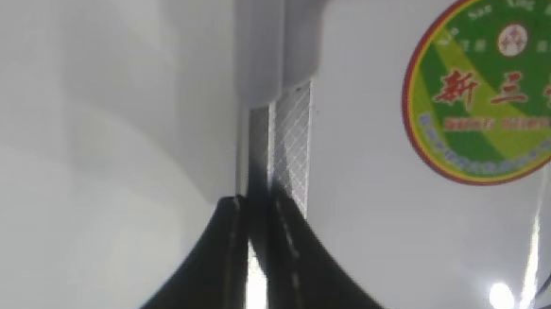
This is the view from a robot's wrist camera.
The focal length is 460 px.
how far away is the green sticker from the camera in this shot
Around 12.2 centimetres.
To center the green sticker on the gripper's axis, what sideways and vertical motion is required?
Right: 5.9 centimetres, up: 3.9 centimetres.
